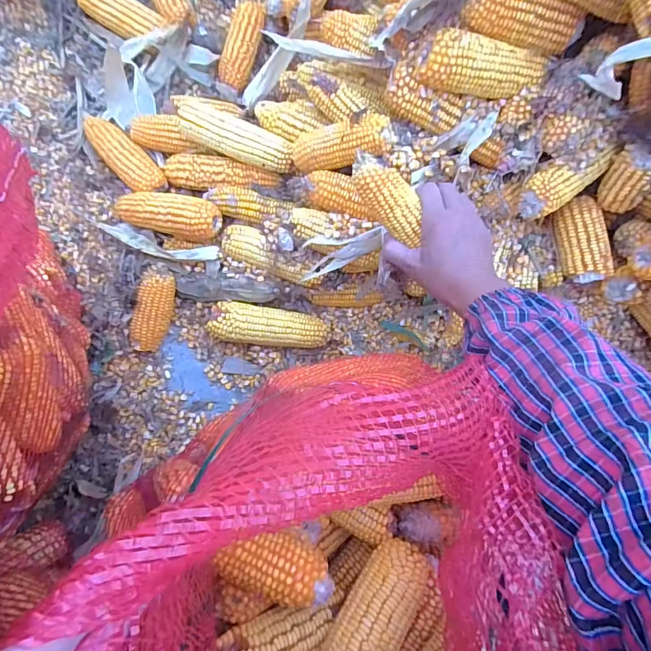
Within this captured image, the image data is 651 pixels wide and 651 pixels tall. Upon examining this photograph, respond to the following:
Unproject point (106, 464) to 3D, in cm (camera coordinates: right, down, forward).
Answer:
(-28.6, 18.1, 52.1)

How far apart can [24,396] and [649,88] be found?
0.654 m

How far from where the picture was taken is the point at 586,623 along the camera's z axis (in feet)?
0.680

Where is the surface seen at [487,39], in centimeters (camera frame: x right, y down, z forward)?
(15.6, -27.5, 38.6)

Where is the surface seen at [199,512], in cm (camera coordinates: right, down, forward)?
(-4.2, 6.3, 13.5)

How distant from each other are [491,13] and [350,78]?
20.2cm

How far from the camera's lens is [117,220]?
1.888 ft

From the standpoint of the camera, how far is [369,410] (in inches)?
8.10

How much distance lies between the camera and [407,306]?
572 millimetres

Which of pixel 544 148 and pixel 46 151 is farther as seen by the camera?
pixel 46 151

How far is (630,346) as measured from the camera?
21.98 inches

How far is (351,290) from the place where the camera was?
0.573 m

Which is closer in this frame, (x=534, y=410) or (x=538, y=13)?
(x=534, y=410)

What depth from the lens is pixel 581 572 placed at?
21.7 centimetres

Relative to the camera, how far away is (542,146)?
1.414 ft

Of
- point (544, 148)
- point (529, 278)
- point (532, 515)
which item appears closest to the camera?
point (532, 515)

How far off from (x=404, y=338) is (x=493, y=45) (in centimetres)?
35.3

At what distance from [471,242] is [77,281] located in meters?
0.512

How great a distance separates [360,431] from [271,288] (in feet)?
1.250

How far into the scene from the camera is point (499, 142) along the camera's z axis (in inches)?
17.72

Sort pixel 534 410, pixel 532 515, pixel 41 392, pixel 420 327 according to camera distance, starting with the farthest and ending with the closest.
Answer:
pixel 420 327 > pixel 41 392 > pixel 534 410 > pixel 532 515

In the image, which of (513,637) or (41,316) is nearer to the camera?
(513,637)

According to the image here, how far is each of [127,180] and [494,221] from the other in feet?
1.622
